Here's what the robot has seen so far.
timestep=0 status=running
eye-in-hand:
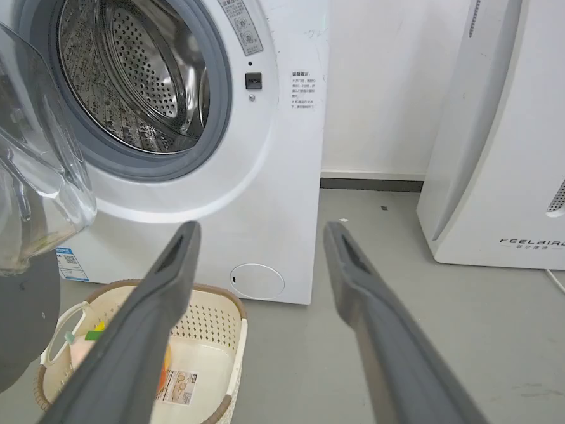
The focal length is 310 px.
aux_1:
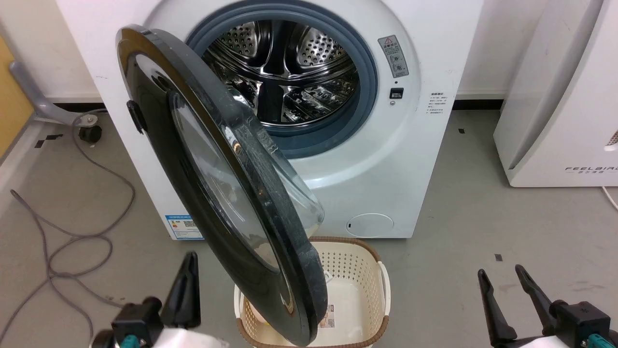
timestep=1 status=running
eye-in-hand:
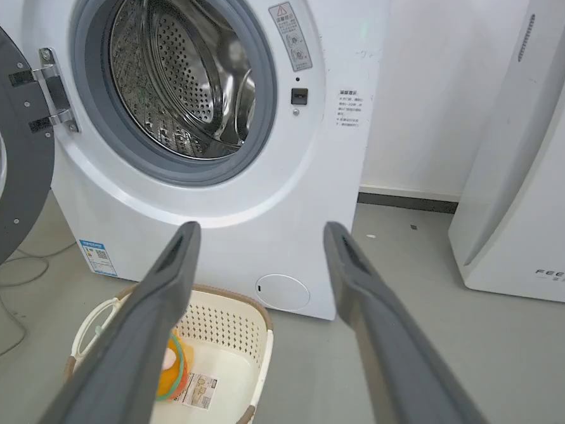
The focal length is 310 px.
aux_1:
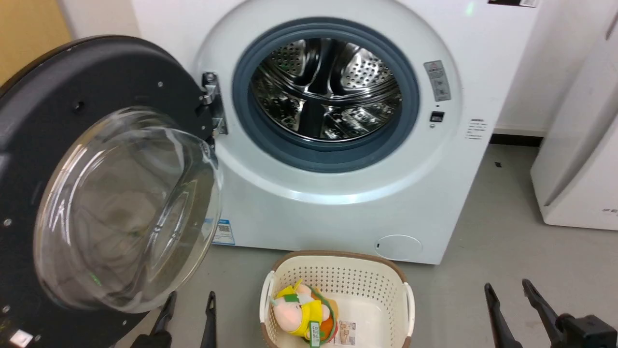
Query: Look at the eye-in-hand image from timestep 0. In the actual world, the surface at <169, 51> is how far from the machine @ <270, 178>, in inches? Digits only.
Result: 19.4
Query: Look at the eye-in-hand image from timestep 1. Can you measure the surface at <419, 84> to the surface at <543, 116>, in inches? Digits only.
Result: 13.4
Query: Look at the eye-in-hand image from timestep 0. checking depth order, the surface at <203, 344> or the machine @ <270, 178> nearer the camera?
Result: machine @ <270, 178>
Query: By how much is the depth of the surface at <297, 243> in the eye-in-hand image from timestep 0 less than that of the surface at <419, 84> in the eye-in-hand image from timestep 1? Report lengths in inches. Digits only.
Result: 10.6
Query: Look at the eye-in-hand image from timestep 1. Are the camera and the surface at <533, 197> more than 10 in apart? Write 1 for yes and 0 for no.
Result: 1
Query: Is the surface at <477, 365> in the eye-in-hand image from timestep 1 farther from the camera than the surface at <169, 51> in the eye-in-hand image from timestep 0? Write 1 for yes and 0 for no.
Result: 0
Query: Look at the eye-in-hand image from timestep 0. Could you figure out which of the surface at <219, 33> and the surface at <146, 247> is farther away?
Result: surface at <146, 247>
